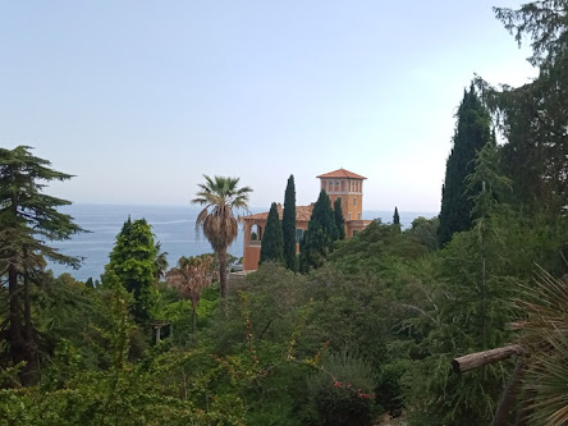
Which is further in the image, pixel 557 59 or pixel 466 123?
pixel 466 123

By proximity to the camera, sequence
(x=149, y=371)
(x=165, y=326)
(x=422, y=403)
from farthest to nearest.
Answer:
(x=165, y=326), (x=422, y=403), (x=149, y=371)

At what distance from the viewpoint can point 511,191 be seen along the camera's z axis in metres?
14.6

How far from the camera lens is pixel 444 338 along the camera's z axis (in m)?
8.92

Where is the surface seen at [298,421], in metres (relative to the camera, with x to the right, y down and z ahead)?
(0.32, 4.36, 12.71)

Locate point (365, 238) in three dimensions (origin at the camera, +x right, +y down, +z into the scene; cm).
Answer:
(366, 115, 2685)

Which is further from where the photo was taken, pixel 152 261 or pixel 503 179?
pixel 152 261

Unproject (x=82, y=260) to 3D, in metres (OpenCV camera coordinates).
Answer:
(-6.44, 1.51, 19.92)

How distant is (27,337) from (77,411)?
16046 millimetres

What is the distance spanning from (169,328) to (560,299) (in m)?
31.9

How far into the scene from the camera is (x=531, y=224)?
15.0m

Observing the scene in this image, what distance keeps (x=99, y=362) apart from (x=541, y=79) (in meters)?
13.4

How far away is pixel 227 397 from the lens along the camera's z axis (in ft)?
14.4

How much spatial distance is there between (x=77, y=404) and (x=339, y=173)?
2670 inches

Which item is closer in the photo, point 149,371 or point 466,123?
point 149,371

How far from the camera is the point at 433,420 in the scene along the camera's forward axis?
28.5ft

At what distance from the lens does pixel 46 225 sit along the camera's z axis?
18.7 meters

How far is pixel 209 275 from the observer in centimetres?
3608

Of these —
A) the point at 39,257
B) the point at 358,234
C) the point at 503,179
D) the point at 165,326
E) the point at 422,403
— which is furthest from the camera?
the point at 165,326

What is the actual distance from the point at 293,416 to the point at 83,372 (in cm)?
955

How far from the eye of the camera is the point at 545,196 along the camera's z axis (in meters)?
14.2

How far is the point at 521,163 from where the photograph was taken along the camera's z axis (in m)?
14.4

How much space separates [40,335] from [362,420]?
430 inches
